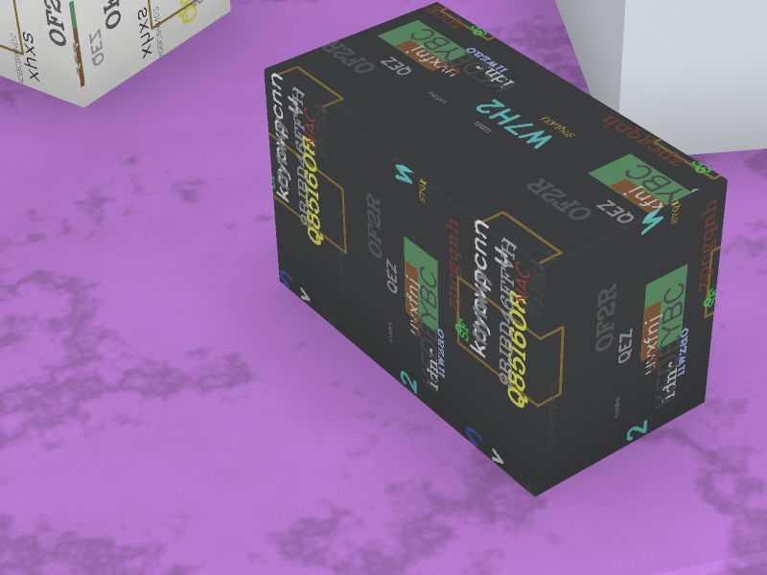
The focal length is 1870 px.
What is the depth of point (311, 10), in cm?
73.0
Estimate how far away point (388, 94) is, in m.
0.53
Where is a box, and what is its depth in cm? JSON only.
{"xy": [496, 240], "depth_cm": 47.4}
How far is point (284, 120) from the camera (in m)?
0.54
